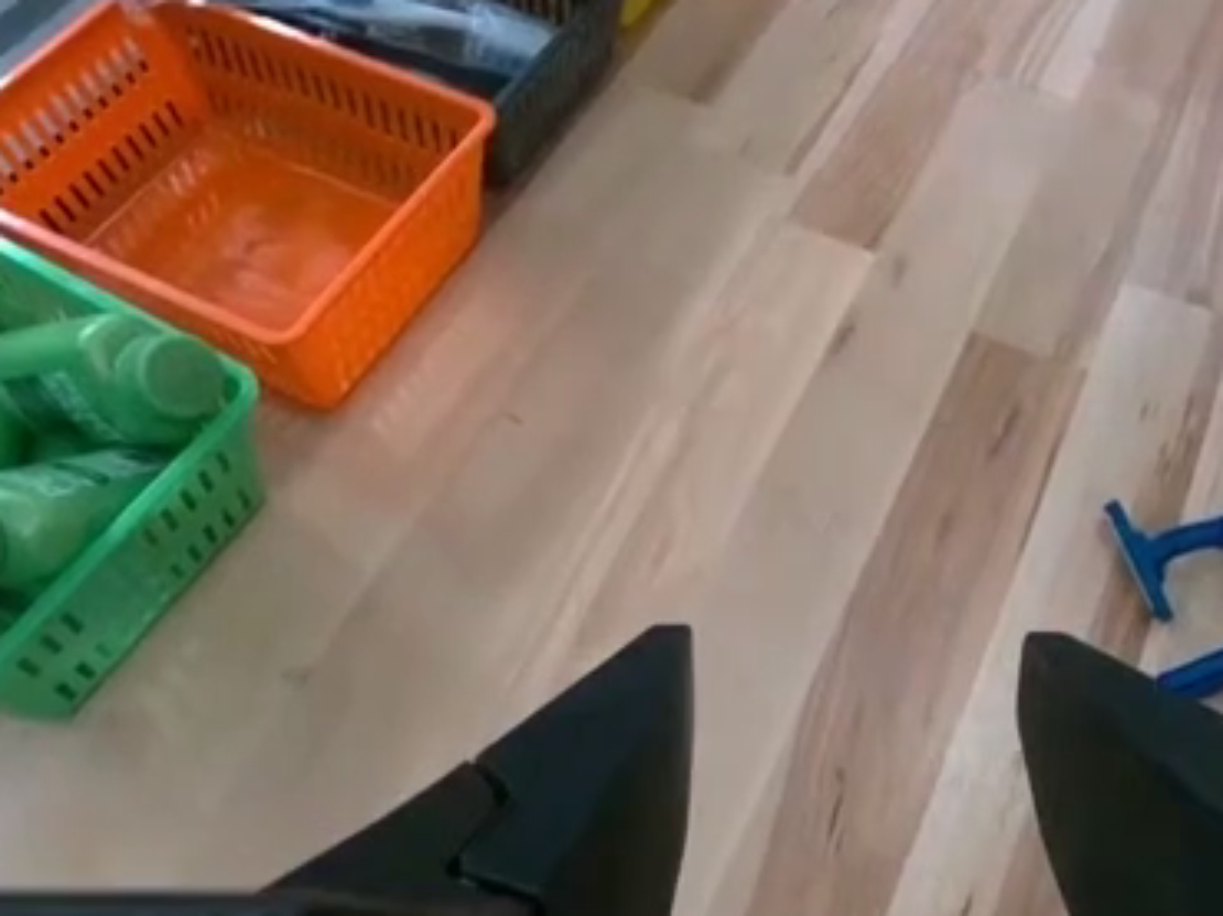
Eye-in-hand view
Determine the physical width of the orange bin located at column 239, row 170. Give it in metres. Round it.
0.15 meters.
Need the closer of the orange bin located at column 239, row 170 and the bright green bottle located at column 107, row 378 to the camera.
The bright green bottle.
